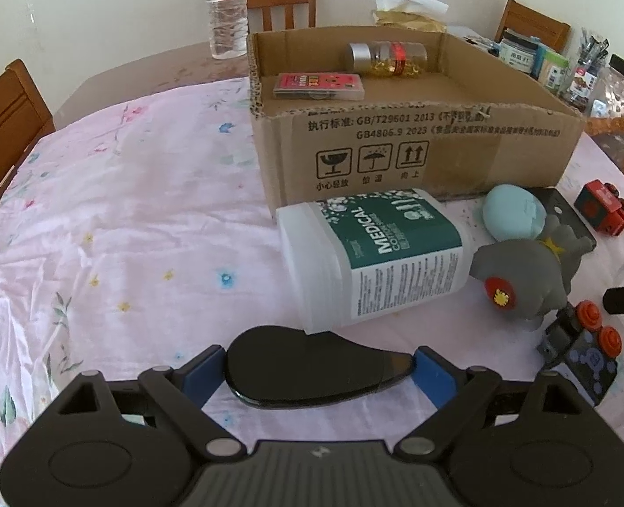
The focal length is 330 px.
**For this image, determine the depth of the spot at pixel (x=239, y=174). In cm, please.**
24

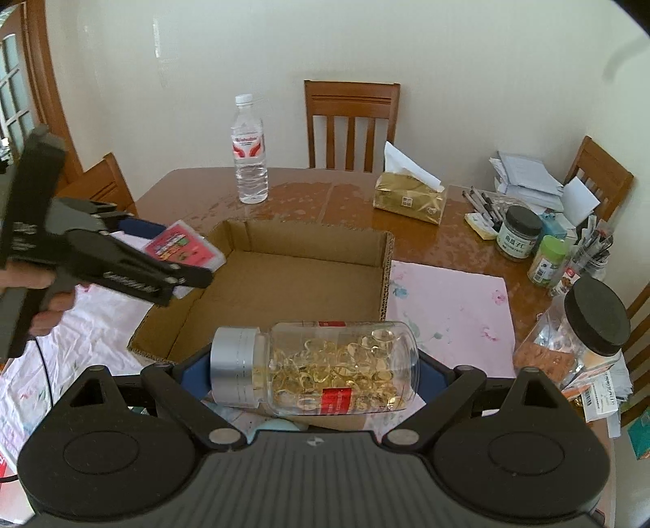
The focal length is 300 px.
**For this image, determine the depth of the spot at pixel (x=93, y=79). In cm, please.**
110

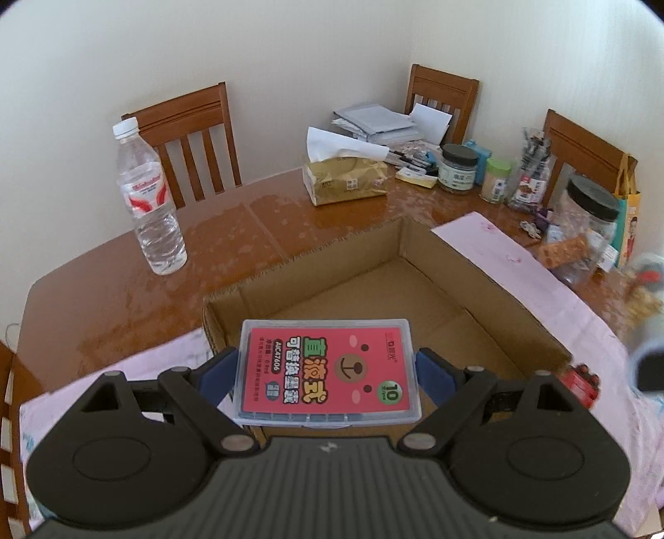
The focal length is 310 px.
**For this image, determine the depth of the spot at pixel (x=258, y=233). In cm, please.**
46

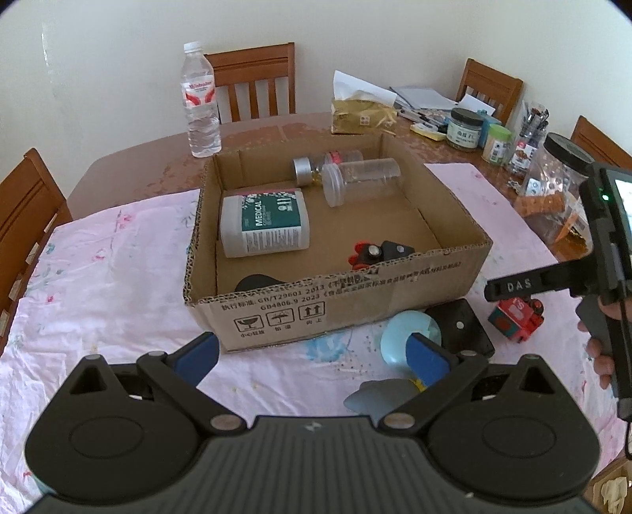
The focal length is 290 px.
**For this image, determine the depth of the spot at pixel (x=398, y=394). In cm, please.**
18

